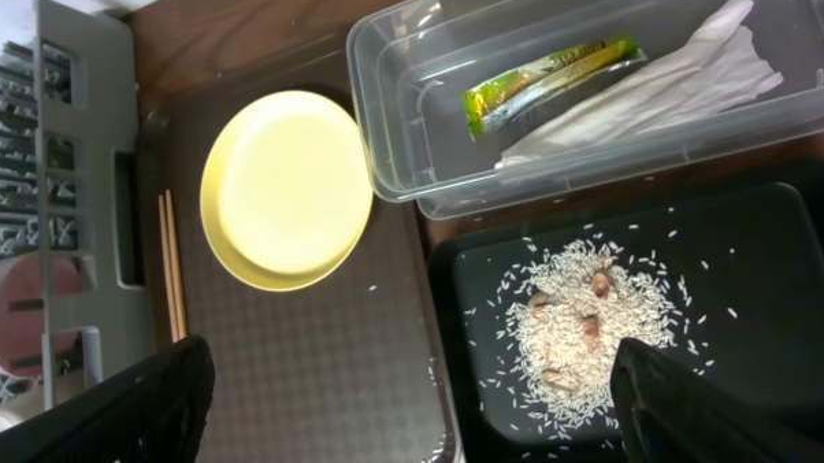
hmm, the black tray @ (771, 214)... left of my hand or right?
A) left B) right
B) right
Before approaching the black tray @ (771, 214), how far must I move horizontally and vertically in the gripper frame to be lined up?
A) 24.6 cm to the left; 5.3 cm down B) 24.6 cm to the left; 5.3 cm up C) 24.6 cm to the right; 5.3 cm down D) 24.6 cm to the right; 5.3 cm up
C) 24.6 cm to the right; 5.3 cm down
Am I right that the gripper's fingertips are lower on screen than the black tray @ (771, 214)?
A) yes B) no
A) yes
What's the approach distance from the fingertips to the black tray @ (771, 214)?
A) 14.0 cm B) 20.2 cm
B) 20.2 cm
